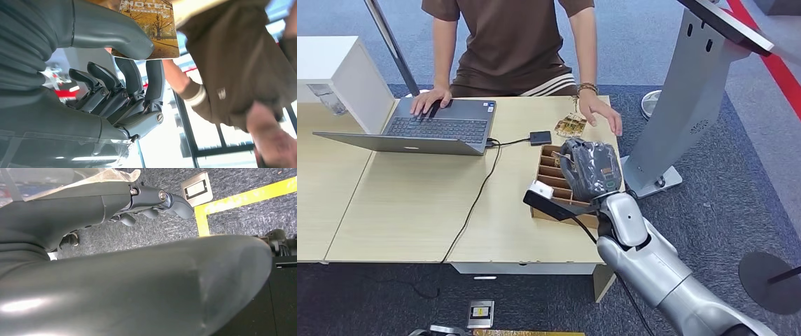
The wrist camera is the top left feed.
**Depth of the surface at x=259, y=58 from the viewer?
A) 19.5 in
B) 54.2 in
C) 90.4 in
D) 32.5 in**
A

